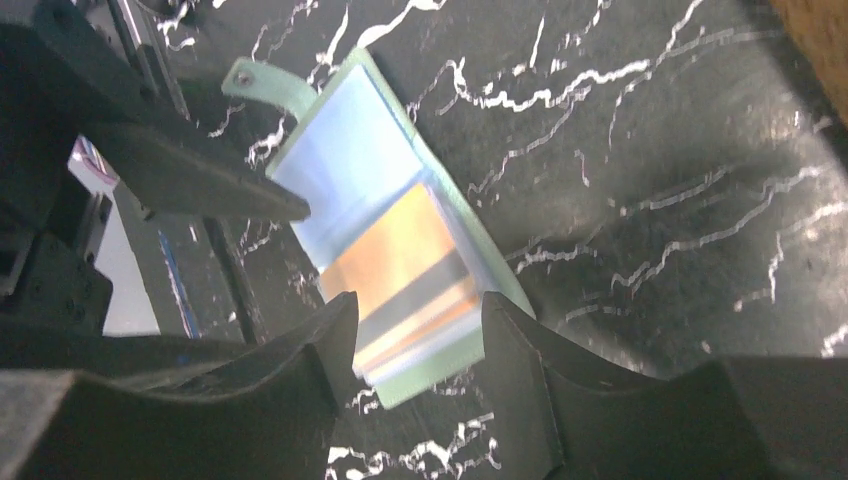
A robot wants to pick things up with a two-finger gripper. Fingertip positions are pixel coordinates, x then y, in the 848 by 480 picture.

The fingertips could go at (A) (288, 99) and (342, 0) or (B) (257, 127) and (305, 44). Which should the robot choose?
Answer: B

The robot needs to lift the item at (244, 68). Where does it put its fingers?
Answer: [[262, 107], [295, 65]]

